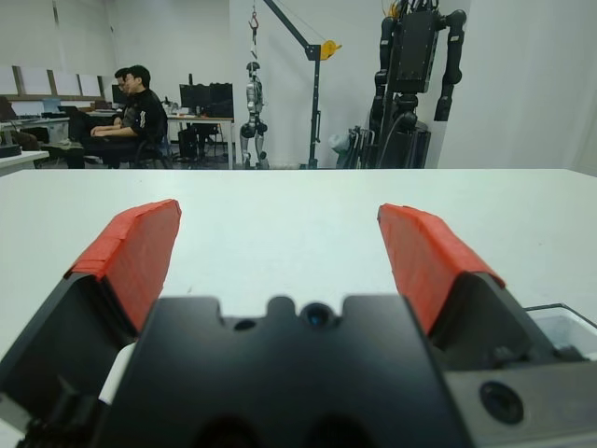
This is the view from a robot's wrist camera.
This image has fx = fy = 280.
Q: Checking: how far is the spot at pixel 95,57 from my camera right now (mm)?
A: Around 3646 millimetres.
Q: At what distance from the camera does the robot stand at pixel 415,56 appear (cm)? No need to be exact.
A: I'd say 185 centimetres.
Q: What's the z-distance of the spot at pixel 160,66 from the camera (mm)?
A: I'd estimate 3699 millimetres.
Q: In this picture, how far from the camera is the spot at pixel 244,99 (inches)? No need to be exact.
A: 126 inches or so.
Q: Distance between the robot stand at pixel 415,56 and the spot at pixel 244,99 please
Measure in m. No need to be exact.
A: Approximately 1.91 metres.
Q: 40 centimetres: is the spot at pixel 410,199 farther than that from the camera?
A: Yes.
